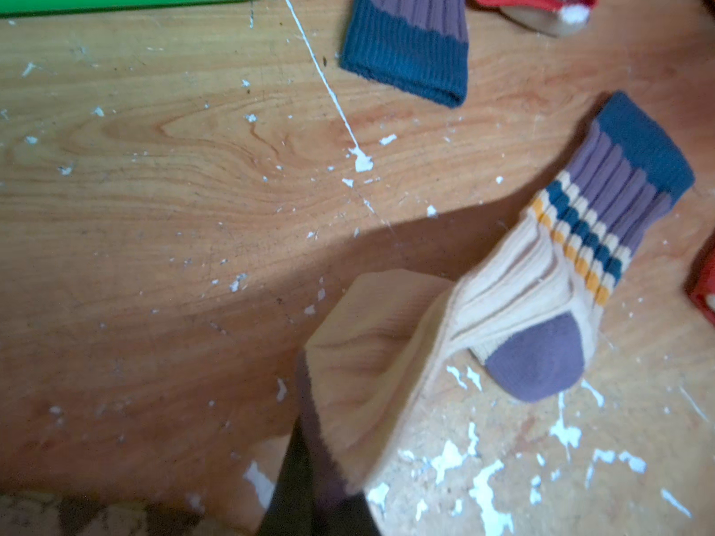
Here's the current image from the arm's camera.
sideways offset of the argyle sock located at (406,38) from fingertips: Right by 4.9 cm.
forward reach from fingertips to the argyle sock located at (406,38): 13.6 cm.
